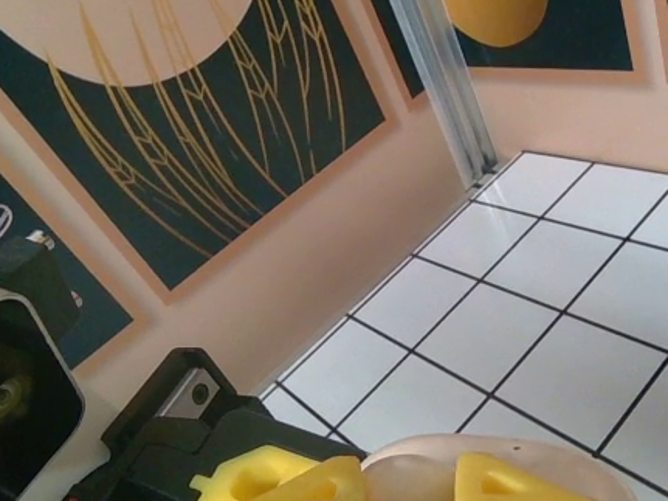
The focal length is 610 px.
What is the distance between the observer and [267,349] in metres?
0.694

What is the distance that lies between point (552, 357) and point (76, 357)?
42.9 centimetres

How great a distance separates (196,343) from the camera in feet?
2.127

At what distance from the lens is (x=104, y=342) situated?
0.601 meters

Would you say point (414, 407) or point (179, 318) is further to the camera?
point (179, 318)

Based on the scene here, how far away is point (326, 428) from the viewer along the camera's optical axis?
0.539 m

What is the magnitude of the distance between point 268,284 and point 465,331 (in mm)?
233

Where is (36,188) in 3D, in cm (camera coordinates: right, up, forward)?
(-24.9, 5.2, 54.1)

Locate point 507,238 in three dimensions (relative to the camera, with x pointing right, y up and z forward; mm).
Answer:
(181, 13, 624)

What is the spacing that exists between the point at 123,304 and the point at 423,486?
55.4 cm

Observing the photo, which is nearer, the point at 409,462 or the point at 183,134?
the point at 409,462

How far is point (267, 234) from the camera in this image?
0.666 m

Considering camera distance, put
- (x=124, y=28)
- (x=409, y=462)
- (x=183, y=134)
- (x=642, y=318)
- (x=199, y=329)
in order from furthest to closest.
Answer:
(x=199, y=329)
(x=183, y=134)
(x=124, y=28)
(x=642, y=318)
(x=409, y=462)

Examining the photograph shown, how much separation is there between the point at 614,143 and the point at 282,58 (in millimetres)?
353

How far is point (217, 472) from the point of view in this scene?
14.2 cm

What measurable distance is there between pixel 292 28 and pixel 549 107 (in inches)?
11.28

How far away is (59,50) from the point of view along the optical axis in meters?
0.526

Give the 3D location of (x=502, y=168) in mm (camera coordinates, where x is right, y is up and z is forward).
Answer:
(205, 100, 729)

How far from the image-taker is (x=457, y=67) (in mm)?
718

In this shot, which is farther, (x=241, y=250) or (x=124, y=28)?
(x=241, y=250)

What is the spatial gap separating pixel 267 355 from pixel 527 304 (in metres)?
0.303

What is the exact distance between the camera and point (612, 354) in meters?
0.456

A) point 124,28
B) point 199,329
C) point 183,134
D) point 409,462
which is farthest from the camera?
point 199,329
